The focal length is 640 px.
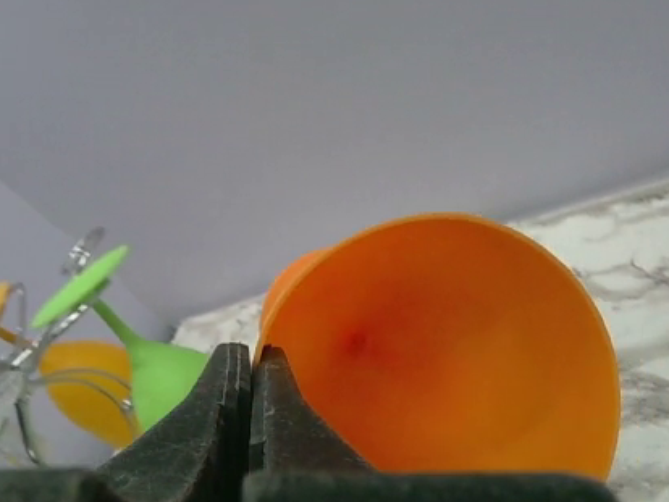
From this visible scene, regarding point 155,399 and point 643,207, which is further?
point 643,207

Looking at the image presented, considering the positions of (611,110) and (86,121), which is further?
(86,121)

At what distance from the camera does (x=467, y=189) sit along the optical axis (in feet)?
2.387

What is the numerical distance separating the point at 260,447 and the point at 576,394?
4.41 inches

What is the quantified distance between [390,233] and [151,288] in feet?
2.982

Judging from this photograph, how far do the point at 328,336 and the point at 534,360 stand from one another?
5.9 cm

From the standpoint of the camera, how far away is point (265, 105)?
70.8 cm

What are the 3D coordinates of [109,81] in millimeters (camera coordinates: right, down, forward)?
(-265, -200, 733)

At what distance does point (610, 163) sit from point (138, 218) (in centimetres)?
61.2

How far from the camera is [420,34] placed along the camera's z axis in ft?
1.992

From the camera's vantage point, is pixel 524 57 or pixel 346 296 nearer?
pixel 346 296

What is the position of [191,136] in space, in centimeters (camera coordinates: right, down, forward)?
(-17.4, -13.9, 76.5)

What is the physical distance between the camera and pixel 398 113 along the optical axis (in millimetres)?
677

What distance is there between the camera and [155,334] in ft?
3.493

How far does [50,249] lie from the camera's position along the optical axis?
947 millimetres

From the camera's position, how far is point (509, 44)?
59.6cm

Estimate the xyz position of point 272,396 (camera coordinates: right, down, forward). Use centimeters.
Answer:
(-1.0, 2.4, 10.4)

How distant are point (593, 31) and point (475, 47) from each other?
9.9cm

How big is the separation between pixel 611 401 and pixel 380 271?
0.068 meters

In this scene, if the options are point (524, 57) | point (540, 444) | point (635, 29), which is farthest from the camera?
point (524, 57)

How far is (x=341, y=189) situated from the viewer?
0.771 m

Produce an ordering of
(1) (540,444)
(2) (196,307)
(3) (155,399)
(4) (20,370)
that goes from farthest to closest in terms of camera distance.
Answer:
(2) (196,307)
(3) (155,399)
(4) (20,370)
(1) (540,444)

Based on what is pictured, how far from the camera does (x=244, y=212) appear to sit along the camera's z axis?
0.840 meters
